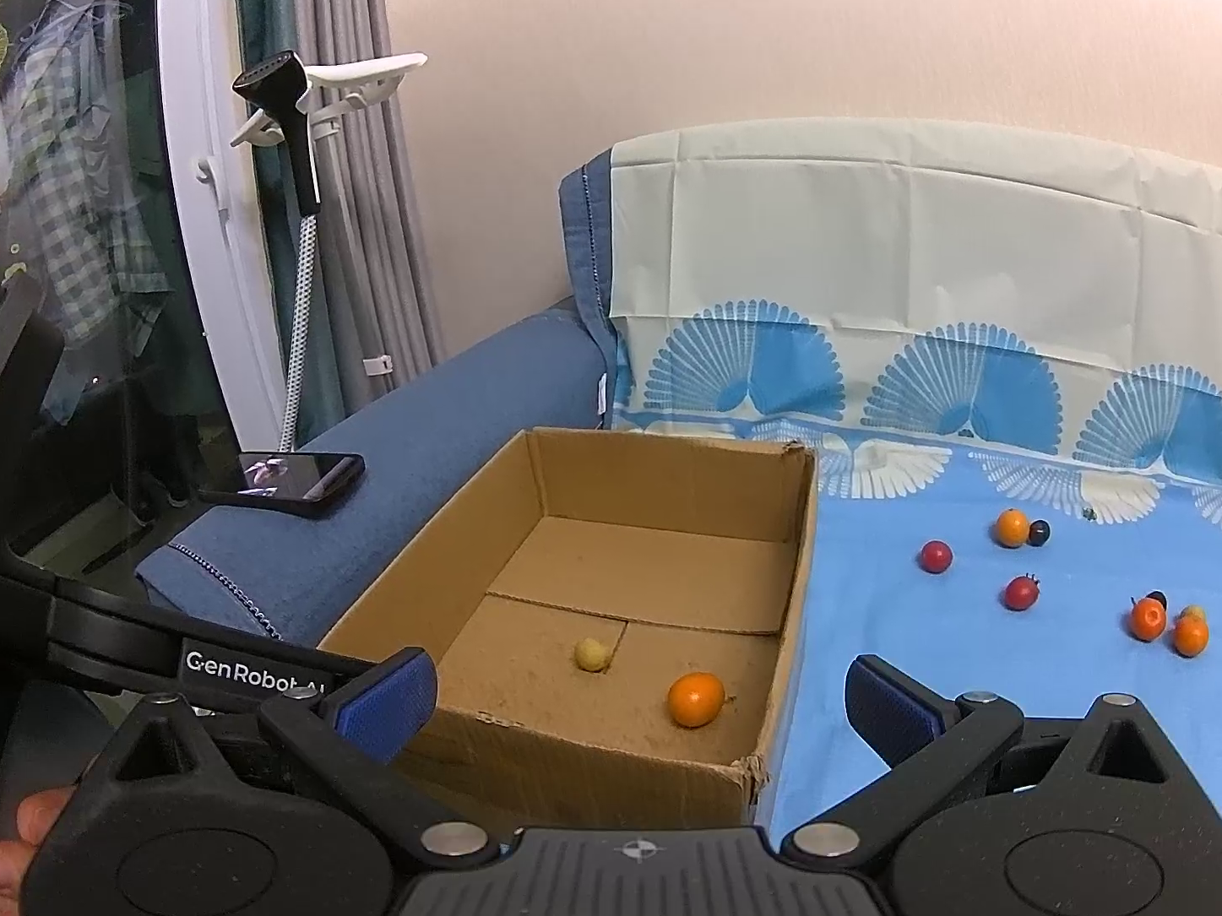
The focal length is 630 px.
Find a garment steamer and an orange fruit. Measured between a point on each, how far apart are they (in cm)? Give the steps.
Garment steamer: at (297, 132), depth ~ 70.0 cm
Orange fruit: at (696, 700), depth ~ 40.8 cm
Gap in the image plane ~ 86.4 cm
Depth gap = 70.0 - 40.8 = 29.2 cm
Distance = sqrt(gap in the image plane**2 + depth gap**2) = sqrt(86.4**2 + 29.2**2) = 91.2 cm
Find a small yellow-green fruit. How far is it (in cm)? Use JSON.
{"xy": [590, 653], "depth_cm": 47.6}
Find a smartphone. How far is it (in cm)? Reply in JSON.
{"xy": [282, 483], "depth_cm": 47.0}
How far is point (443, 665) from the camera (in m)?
0.489
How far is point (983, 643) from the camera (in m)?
0.483
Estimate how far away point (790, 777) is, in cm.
40.3
